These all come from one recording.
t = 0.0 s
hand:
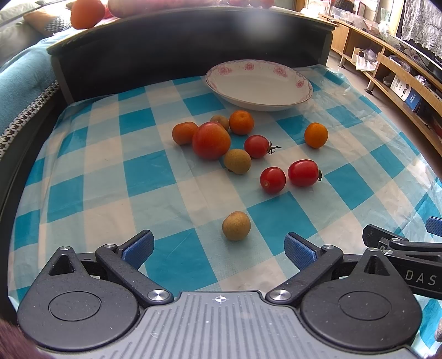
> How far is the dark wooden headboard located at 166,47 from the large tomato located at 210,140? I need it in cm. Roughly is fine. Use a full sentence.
The real-world distance between the dark wooden headboard located at 166,47 and the large tomato located at 210,140 is approximately 25cm.
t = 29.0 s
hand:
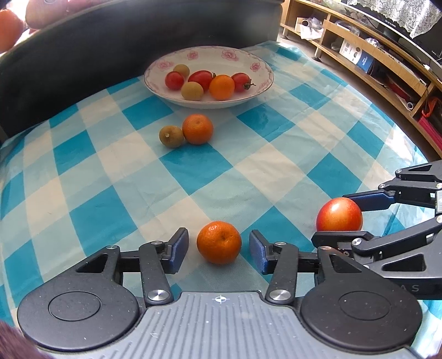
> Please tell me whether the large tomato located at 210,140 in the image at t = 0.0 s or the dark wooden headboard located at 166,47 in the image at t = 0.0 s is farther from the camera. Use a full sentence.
Between the large tomato located at 210,140 in the image at t = 0.0 s and the dark wooden headboard located at 166,47 in the image at t = 0.0 s, the object deeper in the scene is the dark wooden headboard.
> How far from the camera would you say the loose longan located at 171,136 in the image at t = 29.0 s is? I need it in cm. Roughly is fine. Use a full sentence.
Relative to the camera, the loose longan located at 171,136 in the image at t = 29.0 s sits at a depth of 20cm.
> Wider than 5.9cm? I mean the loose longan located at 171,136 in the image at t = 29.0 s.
no
